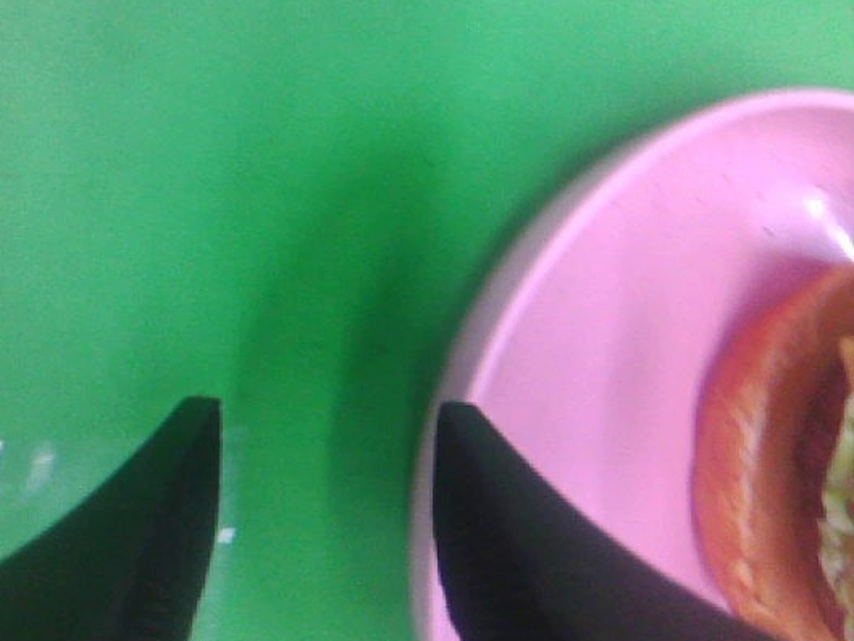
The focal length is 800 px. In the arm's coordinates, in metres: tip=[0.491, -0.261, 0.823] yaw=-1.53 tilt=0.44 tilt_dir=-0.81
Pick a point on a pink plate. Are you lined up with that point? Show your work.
Pink plate: at (596, 326)
Where the gripper would land: (237, 365)
Gap right in the image ≈ 0.087 m
Gap up in the image ≈ 0.006 m
Image right, in the arm's axes = (cos(yaw), sin(yaw)) = (cos(-1.53), sin(-1.53)) = (0.041, -0.999)
Image up, in the arm's axes = (-sin(yaw), cos(yaw)) = (0.999, 0.041)
Move = gap right × image right + gap up × image up = 0.087 × (0.041, -0.999) + 0.006 × (0.999, 0.041) = (0.010, -0.087) m
Target = tip + move = (0.491, -0.261) + (0.010, -0.087) = (0.501, -0.348) m
Length of the move = √(0.010² + (-0.087)²) = 0.088 m
Lined up (within 0.02 m)? 0.088 ≥ 0.02, so no
